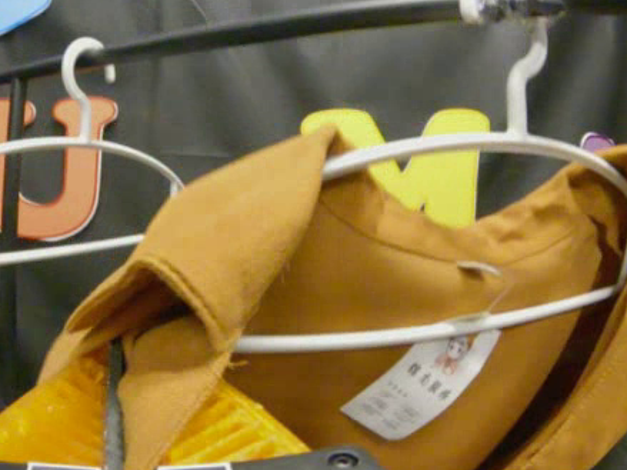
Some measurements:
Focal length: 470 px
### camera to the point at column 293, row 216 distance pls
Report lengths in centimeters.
14.7 centimeters

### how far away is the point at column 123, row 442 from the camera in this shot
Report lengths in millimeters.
86 millimeters

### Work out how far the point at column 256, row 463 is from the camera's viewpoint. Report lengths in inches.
3.1 inches

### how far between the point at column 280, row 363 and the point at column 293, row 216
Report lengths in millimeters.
93 millimeters

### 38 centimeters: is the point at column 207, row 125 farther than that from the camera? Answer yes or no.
Yes

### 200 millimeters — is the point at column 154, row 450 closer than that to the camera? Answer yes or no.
Yes

